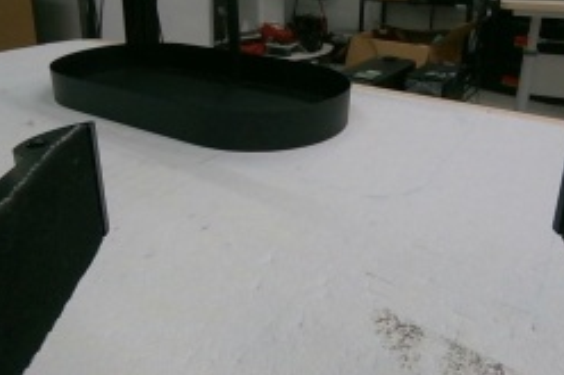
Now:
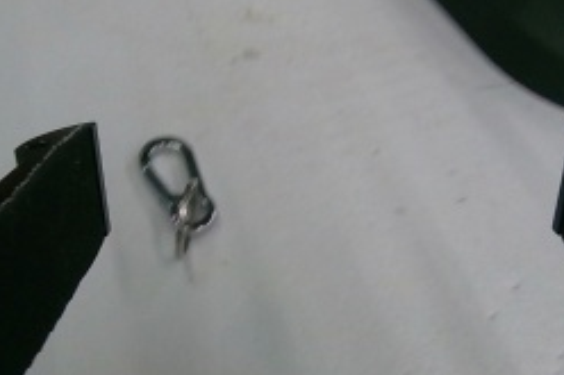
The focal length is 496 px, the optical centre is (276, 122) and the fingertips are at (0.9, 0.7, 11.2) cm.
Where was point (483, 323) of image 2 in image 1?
[251, 293]
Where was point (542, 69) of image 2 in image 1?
[240, 130]
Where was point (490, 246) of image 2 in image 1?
[239, 244]
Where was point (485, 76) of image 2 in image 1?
[202, 154]
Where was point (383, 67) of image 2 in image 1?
[110, 178]
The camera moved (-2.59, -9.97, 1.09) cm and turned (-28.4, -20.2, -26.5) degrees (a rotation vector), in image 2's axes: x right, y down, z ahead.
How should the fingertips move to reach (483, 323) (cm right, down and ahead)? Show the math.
In image 1: (251, 293)
Lens distortion: small
Without the rotation = (251, 293) rotated by (28.4, 20.2, 26.5) degrees = (408, 60)
Shift in y = 60 - 323 = -263 px
Pixels from centre = 60 - 122 = -62 px
Depth = (focal length × move down - pixels from centre × move ahead) / shift = (496 × (-9.97) - (-62) × 1.09) / (-263) = (-4945.12 - (-67.58)) / (-263) = -4877.54 / (-263) = 18.5 cm
Right of the camera = (x - centre x) × depth / focal length = (483 - 276) × 18.5 / 496 = 7.7 cm
Down from the camera = (y - centre y) × depth / focal length = (323 - 122) × 18.5 / 496 = 7.5 cm
From the fingertips = (right, down, depth) - fingertips = (7.7, 7.5, 18.5) - (0.9, 0.7, 11.2) = (6.8, 6.8, 7.3) cm
Between the fingers? no
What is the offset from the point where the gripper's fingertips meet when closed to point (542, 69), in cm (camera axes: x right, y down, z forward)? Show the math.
In image 1: (240, 130)
Lens distortion: small
Without the rotation = (240, 130) rotated by (28.4, 20.2, 26.5) degrees = (488, -109)
Shift in y = -109 - 69 = -178 px
Pixels from centre = -109 - 122 = -231 px
Depth = (focal length × move down - pixels from centre × move ahead) / shift = (496 × (-9.97) - (-231) × 1.09) / (-178) = (-4945.12 - (-251.79)) / (-178) = -4693.33 / (-178) = 26.4 cm
Right of the camera = (x - centre x) × depth / focal length = (542 - 276) × 26.4 / 496 = 14.2 cm
Down from the camera = (y - centre y) × depth / focal length = (69 - 122) × 26.4 / 496 = -2.8 cm
From the fingertips = (right, down, depth) - fingertips = (14.2, -2.8, 26.4) - (0.9, 0.7, 11.2) = (13.3, -3.5, 15.2) cm
Between the fingers? no
